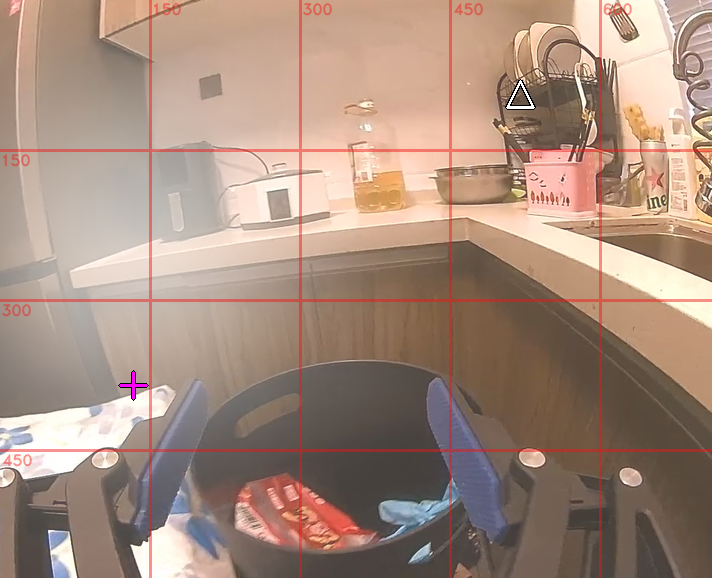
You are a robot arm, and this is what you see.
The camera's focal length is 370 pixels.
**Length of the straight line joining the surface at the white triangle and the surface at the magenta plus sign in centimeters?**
I get 150.5 centimetres.

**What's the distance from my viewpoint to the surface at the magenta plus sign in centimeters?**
The camera is 88.9 centimetres from the surface at the magenta plus sign.

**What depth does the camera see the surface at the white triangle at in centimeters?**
Close to 105.7 centimetres.

